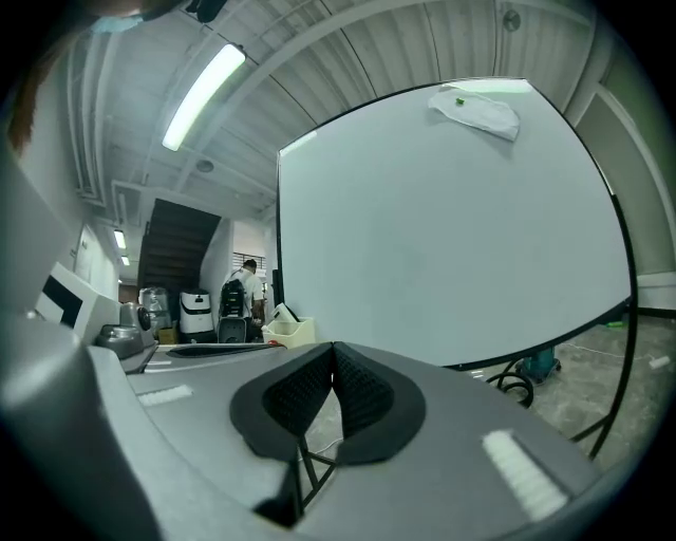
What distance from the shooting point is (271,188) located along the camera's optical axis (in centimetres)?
216.5

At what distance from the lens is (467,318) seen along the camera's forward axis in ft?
0.81

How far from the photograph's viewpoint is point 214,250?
245.1 centimetres

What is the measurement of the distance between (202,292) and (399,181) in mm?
3167

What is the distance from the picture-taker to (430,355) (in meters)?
0.27

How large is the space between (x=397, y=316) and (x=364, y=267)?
0.13 metres

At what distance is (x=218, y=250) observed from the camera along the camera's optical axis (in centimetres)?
239.4

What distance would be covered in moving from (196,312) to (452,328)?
311.6 cm

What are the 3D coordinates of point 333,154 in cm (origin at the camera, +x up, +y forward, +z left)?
(33.7, 42.4, 1.0)

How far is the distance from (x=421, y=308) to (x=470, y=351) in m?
0.14

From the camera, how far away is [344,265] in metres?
0.38

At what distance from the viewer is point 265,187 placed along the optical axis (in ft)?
6.91

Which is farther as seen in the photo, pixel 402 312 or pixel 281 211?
pixel 281 211

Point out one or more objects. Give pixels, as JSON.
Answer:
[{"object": "white cloth", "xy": [474, 111]}]

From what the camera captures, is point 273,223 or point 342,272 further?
point 273,223

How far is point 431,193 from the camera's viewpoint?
298 mm

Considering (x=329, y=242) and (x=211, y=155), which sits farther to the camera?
(x=211, y=155)

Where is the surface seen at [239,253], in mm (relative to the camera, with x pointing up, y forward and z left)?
(224, 2450, 1641)
